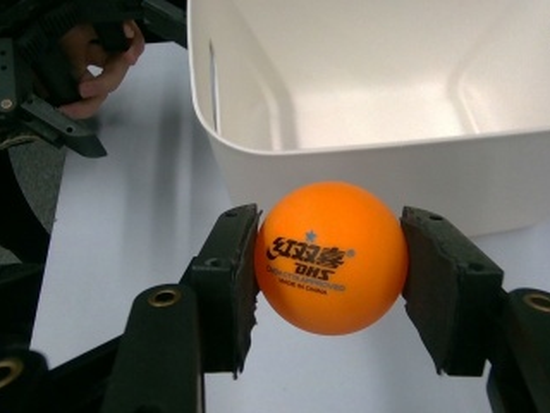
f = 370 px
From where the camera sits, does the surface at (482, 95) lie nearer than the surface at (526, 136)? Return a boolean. false
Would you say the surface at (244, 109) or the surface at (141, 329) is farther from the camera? the surface at (244, 109)
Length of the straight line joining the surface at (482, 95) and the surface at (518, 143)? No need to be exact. about 21 cm
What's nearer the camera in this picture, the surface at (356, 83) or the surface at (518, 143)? the surface at (518, 143)
